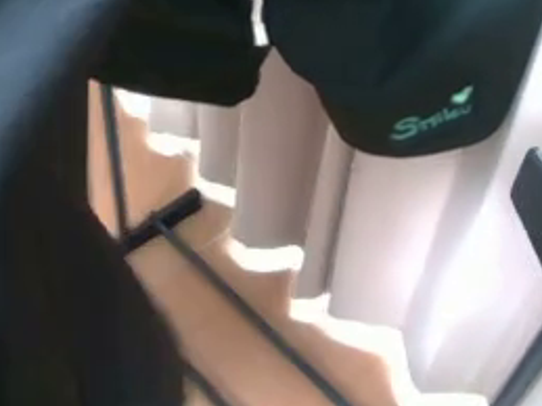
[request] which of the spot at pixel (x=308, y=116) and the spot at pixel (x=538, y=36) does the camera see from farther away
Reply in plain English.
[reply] The spot at pixel (x=308, y=116) is further.
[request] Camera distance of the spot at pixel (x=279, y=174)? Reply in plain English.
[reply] Looks like 118.0 centimetres.
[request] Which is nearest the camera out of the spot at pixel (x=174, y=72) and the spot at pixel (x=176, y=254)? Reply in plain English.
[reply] The spot at pixel (x=174, y=72) is closer to the camera.
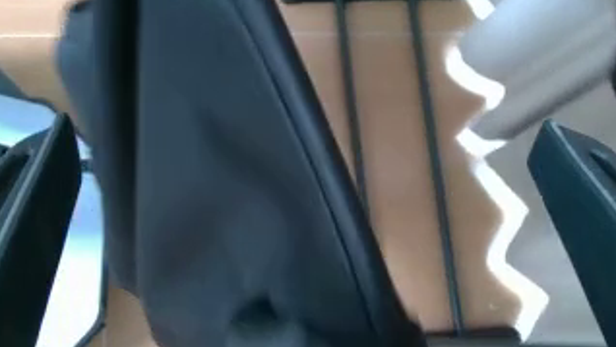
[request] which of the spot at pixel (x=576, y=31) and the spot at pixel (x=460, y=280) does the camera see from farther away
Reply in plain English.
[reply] The spot at pixel (x=460, y=280) is further.
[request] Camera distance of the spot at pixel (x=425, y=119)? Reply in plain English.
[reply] Looks like 132.7 centimetres.
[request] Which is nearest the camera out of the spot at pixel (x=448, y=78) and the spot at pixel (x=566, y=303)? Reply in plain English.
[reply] The spot at pixel (x=566, y=303) is closer to the camera.
